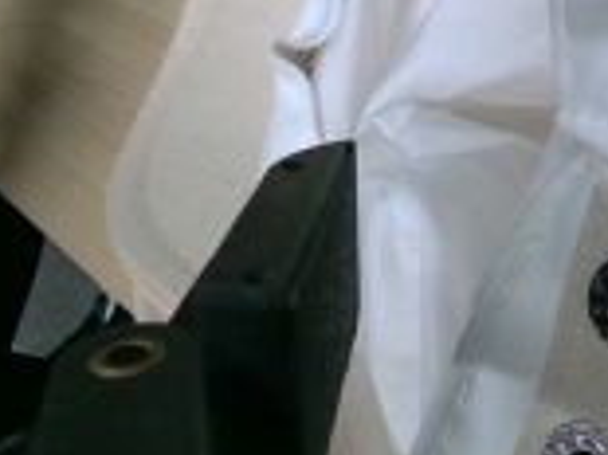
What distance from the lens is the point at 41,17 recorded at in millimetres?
426

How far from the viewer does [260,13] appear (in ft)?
0.956

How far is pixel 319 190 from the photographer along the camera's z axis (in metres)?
0.090

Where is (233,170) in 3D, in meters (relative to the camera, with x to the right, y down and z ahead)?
(-0.022, -0.020, 0.295)

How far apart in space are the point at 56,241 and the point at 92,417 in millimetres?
341

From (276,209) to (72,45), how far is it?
33.6cm

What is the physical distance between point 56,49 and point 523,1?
0.273 m

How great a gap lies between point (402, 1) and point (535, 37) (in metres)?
0.057

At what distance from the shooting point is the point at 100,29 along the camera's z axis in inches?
15.00

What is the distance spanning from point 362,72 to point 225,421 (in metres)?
0.180

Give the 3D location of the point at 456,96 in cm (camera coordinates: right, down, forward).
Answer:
(3.8, -3.3, 20.9)

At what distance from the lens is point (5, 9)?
45.8cm

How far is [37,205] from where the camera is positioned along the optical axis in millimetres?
410

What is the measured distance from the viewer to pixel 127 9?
14.37 inches

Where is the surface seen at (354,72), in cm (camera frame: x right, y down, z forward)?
(1.5, -4.5, 24.6)

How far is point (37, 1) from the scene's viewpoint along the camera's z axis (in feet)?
1.417

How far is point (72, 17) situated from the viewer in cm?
40.3
